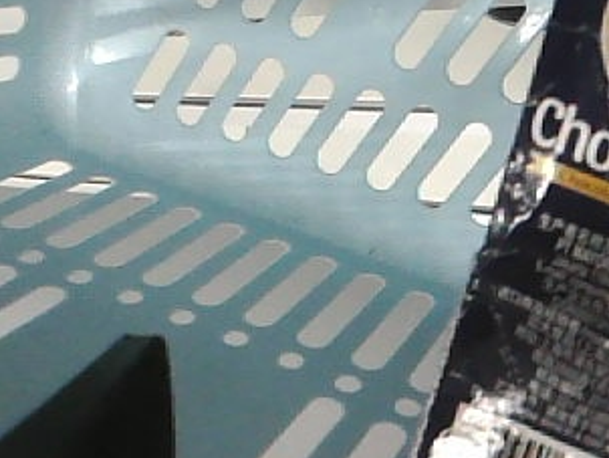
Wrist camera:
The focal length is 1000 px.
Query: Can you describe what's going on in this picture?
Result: The camera looks closely at a light blue plastic basket with rows of slanted slots and small round holes. A dark, shiny package with pale printing stands at the right, and a black pointed shape, probably part of the gripper, pokes in at the lower left.
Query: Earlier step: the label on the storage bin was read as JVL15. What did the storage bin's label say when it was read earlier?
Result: JVL15
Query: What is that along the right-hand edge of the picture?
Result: A dark, shiny printed package
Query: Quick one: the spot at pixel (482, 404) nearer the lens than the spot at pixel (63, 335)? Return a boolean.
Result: True
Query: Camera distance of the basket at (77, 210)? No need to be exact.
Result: 13 inches
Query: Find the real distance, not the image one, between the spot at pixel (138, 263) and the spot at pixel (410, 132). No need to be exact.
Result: 3 inches
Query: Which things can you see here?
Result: I can see a blue slotted plastic basket, a dark printed package and a black pointed shape that is probably part of the gripper.
